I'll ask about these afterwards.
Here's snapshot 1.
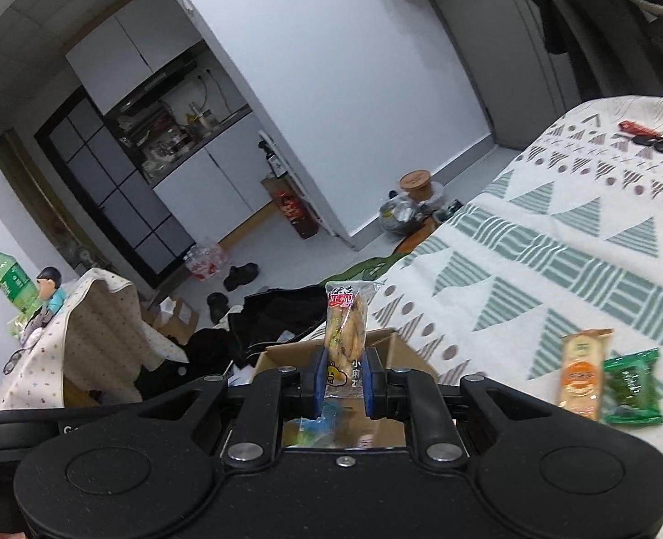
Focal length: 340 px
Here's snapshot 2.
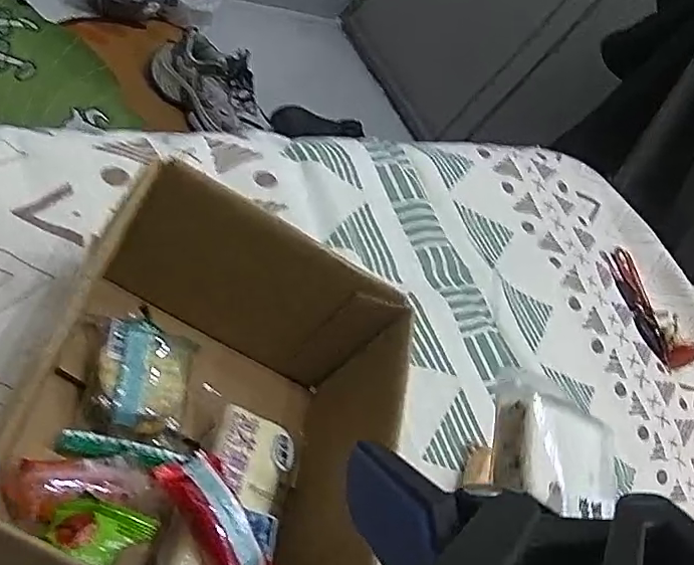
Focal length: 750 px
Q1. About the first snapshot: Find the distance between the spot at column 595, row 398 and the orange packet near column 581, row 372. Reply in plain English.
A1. The distance is about 26 mm.

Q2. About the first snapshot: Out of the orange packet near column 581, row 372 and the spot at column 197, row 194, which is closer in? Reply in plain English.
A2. The nearer one is the orange packet near column 581, row 372.

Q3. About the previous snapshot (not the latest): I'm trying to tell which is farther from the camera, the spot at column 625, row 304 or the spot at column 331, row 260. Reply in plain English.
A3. The spot at column 331, row 260 is deeper.

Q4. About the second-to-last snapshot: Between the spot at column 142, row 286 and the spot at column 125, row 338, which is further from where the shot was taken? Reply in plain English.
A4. Looks like the spot at column 142, row 286.

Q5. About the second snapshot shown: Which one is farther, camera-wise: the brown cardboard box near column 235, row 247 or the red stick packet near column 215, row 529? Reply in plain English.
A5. Probably the brown cardboard box.

